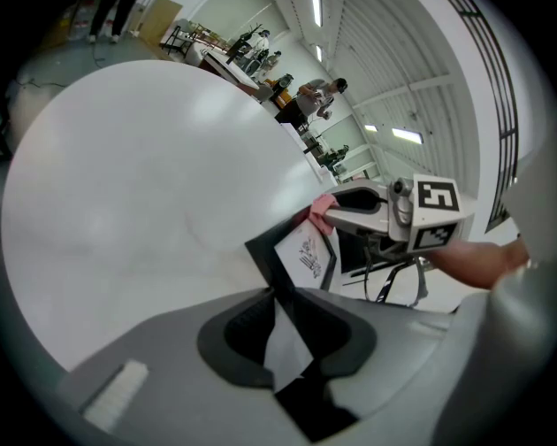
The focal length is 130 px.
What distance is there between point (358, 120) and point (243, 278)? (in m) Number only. 7.143
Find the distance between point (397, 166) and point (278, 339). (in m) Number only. 6.137
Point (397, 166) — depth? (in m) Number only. 3.731
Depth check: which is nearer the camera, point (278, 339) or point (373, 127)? point (278, 339)
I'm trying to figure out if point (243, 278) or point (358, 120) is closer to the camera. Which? point (243, 278)
